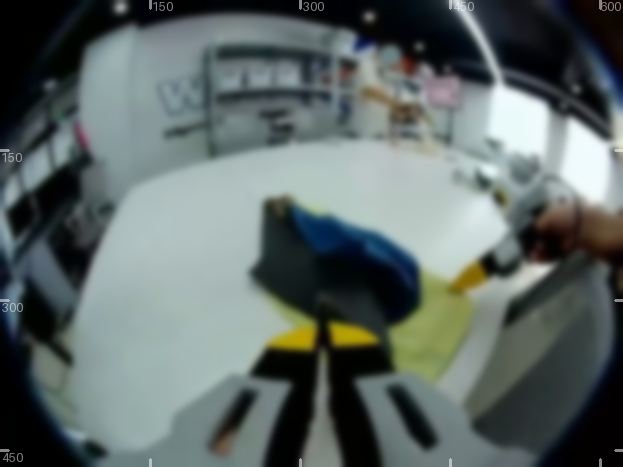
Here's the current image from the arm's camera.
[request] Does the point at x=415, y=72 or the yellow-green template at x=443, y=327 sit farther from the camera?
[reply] The point at x=415, y=72 is further away.
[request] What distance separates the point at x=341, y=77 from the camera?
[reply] Estimated at 7.9 feet.
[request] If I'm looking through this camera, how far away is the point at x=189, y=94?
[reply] The depth is 5.7 feet.
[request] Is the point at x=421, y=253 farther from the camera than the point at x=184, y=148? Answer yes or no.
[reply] no
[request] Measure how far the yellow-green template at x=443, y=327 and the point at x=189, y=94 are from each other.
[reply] Around 9.5 feet.
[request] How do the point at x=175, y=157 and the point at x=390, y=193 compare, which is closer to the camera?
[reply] Should be the point at x=390, y=193.
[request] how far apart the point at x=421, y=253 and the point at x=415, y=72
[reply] I'd say 17.5 feet.
